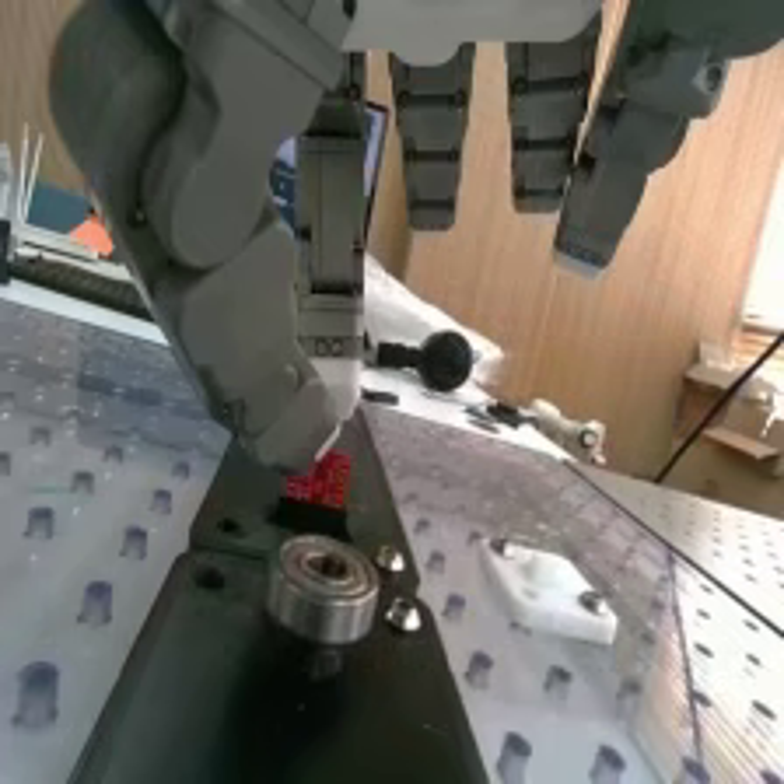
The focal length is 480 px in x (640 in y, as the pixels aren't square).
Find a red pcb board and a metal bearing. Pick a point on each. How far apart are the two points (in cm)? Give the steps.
Red pcb board: pixel (323, 477), depth ≈ 15.5 cm
Metal bearing: pixel (323, 586), depth ≈ 9.7 cm
Gap in the image plane ≈ 1.2 cm
Depth gap = 15.5 - 9.7 = 5.8 cm
Distance = √(gap in the image plane² + depth gap²) = √(1.2² + 5.8²) = 5.9 cm
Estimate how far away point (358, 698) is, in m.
0.097
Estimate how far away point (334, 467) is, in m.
0.153
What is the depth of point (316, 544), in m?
0.111
